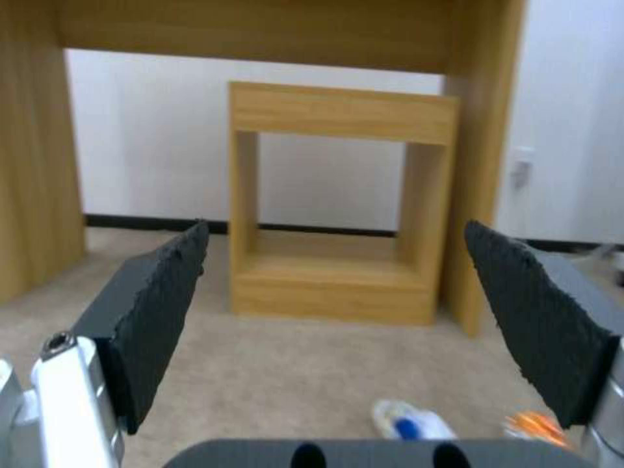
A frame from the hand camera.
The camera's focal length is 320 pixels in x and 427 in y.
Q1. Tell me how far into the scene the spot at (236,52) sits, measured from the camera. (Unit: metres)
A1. 1.067 metres

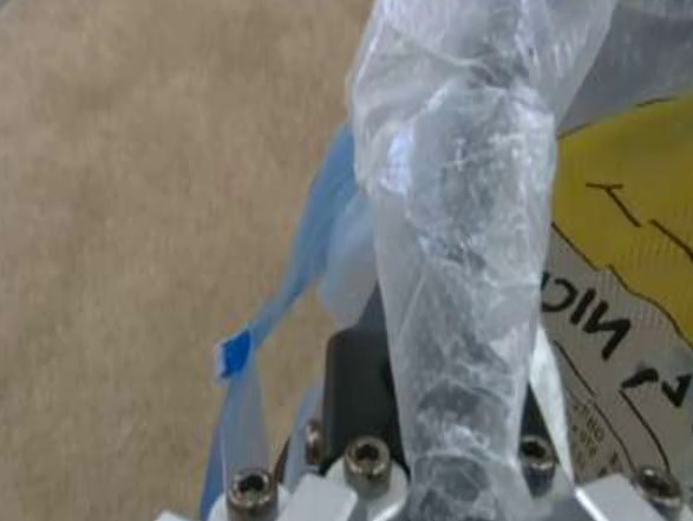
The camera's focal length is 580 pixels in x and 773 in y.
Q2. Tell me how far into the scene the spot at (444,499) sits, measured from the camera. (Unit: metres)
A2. 0.093 metres

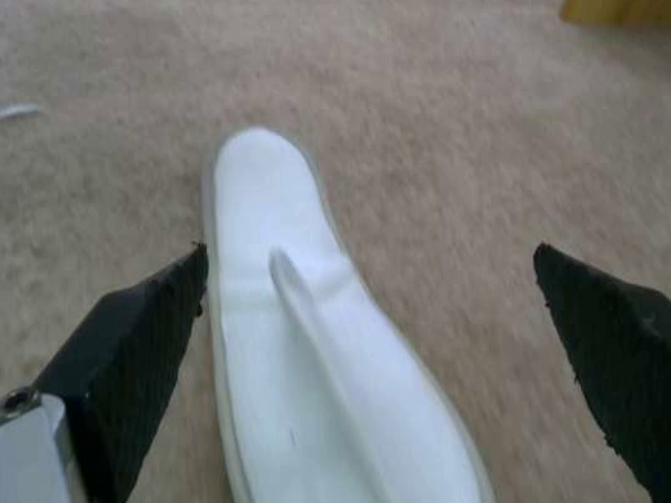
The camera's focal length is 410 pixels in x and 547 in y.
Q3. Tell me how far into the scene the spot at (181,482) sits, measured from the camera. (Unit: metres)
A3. 0.185 metres

